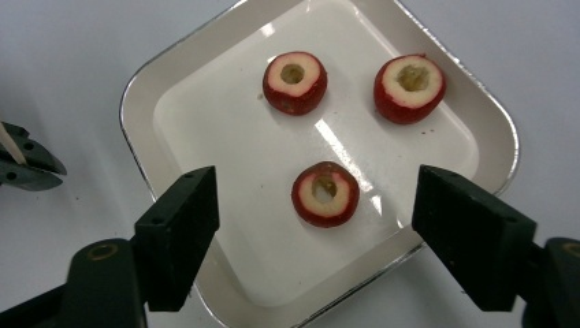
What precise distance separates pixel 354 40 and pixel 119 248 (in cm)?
14.8

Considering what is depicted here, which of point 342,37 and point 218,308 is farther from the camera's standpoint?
point 342,37

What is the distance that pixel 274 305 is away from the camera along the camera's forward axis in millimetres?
134

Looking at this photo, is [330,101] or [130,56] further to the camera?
[130,56]

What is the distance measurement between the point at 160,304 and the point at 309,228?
0.083m

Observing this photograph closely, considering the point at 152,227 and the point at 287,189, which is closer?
the point at 152,227

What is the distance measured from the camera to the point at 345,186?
0.124m

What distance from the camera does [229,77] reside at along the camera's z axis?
16.9 cm

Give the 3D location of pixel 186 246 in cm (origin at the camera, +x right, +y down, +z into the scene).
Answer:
(-2.5, 2.1, 7.4)

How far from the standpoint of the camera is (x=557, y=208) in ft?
0.418

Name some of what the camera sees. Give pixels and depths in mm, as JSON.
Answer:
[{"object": "shallow white tray", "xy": [137, 103], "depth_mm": 163}]

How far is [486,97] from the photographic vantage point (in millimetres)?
125

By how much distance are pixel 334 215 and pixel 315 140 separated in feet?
0.144

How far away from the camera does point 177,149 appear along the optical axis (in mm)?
163

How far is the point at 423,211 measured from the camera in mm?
91

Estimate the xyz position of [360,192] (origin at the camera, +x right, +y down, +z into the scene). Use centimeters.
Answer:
(3.3, 1.3, 14.0)

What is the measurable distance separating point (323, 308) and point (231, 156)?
0.277 feet

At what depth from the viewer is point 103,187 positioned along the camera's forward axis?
0.548 feet
